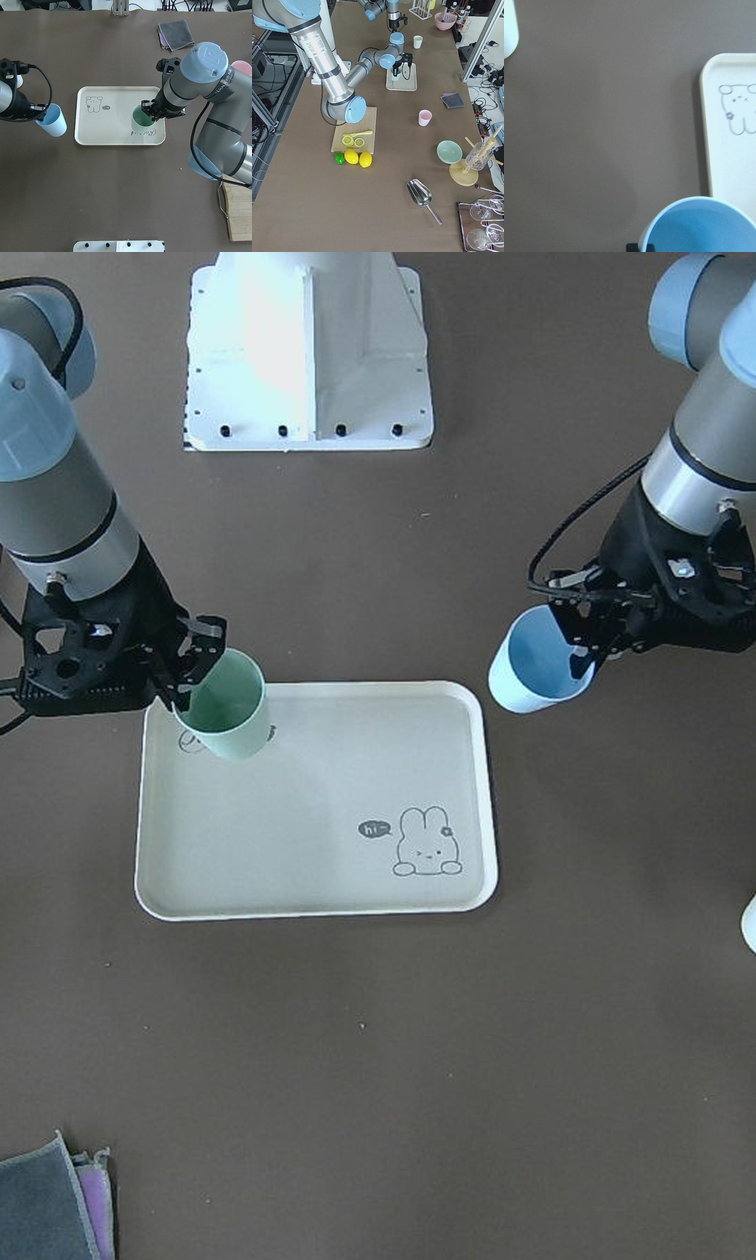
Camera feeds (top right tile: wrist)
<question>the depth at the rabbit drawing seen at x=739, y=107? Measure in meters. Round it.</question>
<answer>~0.31 m.</answer>
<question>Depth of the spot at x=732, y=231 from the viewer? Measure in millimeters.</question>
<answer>~193 mm.</answer>
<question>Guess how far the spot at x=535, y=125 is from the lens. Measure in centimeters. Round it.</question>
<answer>~26 cm.</answer>
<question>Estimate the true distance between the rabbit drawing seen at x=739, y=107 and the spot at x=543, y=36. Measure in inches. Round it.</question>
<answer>~10 in.</answer>
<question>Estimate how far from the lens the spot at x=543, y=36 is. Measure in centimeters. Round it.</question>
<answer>~27 cm.</answer>
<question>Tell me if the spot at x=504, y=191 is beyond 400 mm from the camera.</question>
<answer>No.</answer>
